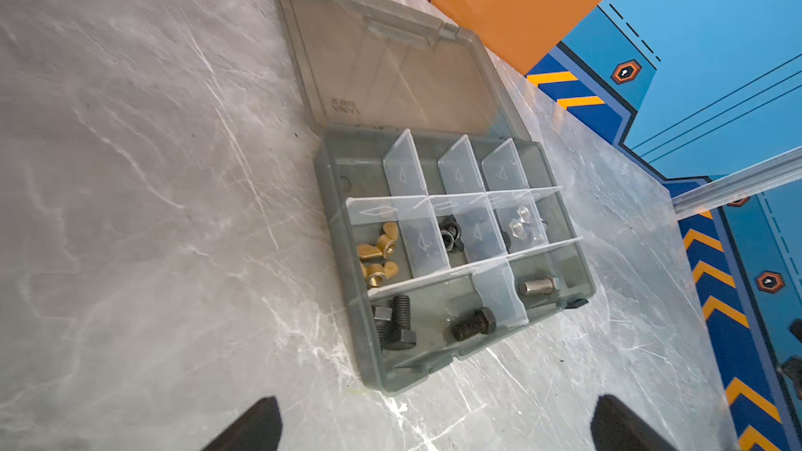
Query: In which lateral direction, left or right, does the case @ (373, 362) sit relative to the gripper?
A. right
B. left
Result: B. left
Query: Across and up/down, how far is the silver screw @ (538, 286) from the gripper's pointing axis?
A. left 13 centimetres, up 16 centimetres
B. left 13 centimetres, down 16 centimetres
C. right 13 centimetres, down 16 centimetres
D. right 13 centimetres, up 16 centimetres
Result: C. right 13 centimetres, down 16 centimetres
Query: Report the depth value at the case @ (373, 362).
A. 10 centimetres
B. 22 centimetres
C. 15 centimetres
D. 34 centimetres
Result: B. 22 centimetres
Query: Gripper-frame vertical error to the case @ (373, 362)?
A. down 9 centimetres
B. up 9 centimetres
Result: A. down 9 centimetres
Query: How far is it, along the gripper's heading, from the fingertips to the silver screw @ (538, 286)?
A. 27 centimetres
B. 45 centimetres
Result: A. 27 centimetres
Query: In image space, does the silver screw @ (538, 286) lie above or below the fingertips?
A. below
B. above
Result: B. above
